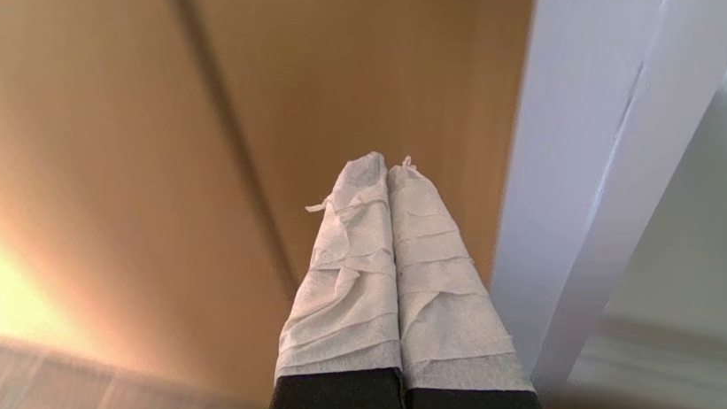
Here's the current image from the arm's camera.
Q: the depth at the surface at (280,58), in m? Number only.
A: 0.267
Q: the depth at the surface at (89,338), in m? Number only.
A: 0.794
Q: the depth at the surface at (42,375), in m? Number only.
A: 0.912
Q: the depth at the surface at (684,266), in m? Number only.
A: 0.856
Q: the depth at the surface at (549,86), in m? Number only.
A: 0.375
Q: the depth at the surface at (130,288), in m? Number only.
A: 0.580
